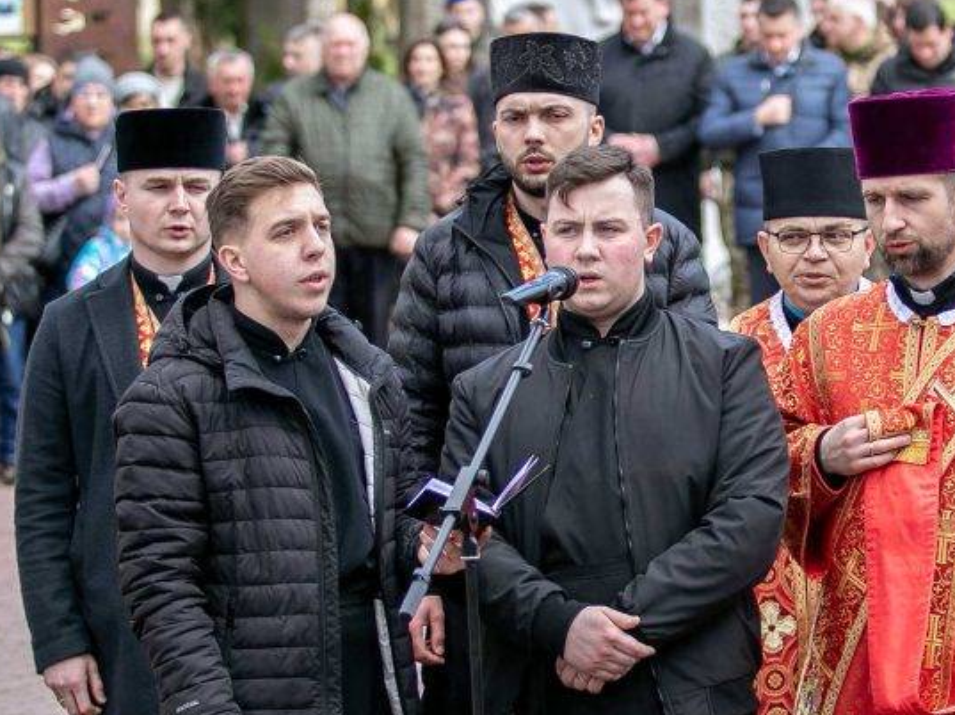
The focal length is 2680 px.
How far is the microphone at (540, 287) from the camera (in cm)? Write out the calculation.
Edges: (512, 304), (575, 273)
True size parallel to the image plane ≈ 13.5 cm
Size in pixels = √((575 - 512)² + (304 - 273)²) = 70 px
Distance = focal length · true size / size in pixels = 2680 · 13.5 / 70 = 516.9 cm
